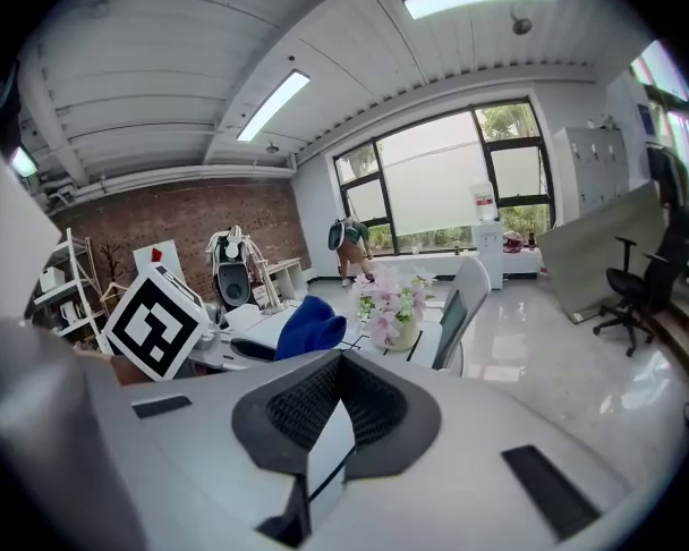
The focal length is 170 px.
Q1. I want to know how far the point at (460, 214) is from the point at (364, 130). In centimeters, please. Roughly is fine.
A1. about 208 centimetres

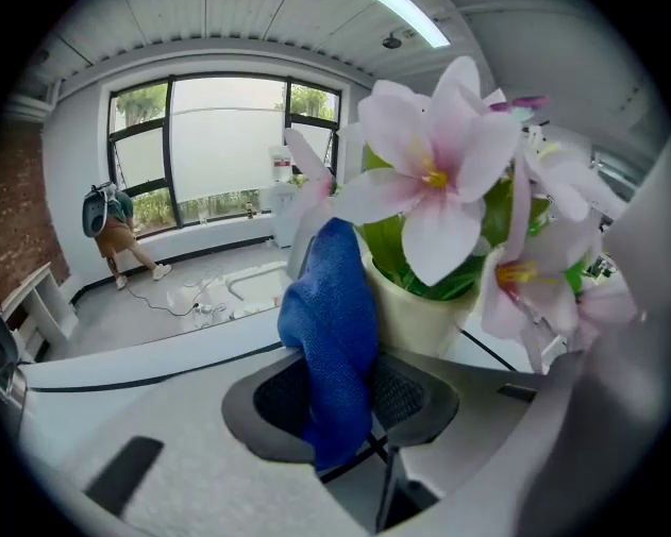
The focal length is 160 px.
Q2. I want to know how far the point at (305, 123) is from the point at (322, 146). In centimeters, please. Roughly is fine.
A2. about 48 centimetres

